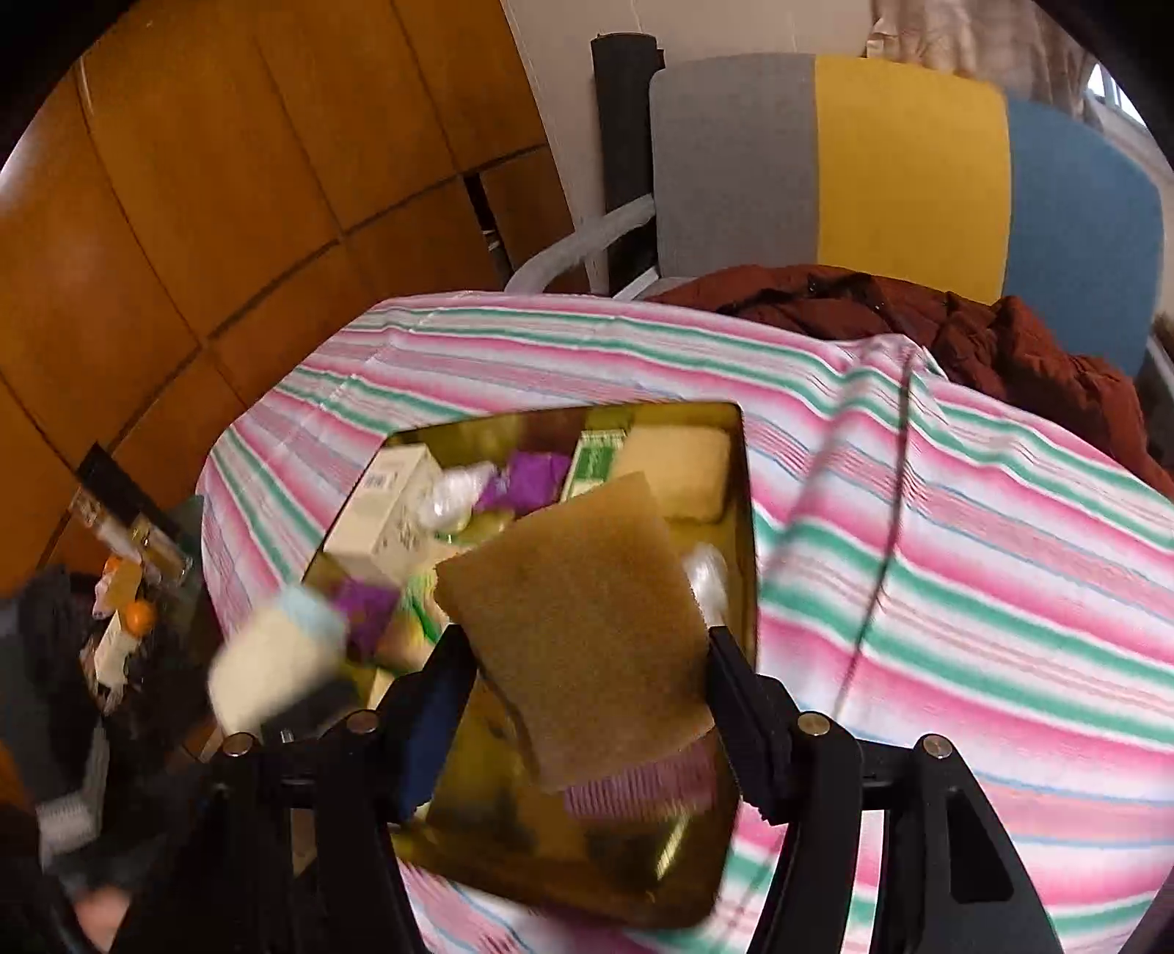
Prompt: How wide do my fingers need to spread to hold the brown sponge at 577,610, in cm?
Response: Approximately 5.2 centimeters.

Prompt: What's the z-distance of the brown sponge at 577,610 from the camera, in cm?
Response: Approximately 10.0 centimeters.

